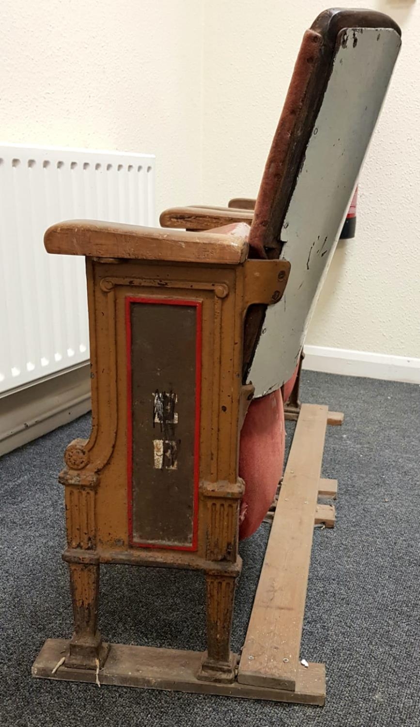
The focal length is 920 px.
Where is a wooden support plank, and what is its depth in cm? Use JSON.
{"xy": [171, 674], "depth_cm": 136.9}
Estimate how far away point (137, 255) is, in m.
1.22
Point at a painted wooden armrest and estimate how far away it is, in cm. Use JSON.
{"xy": [147, 243], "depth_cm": 121.1}
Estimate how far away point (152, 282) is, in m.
1.25
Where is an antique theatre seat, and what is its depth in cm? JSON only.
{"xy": [216, 386], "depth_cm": 127.0}
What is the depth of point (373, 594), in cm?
161.1
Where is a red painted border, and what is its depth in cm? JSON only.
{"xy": [197, 418], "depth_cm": 129.1}
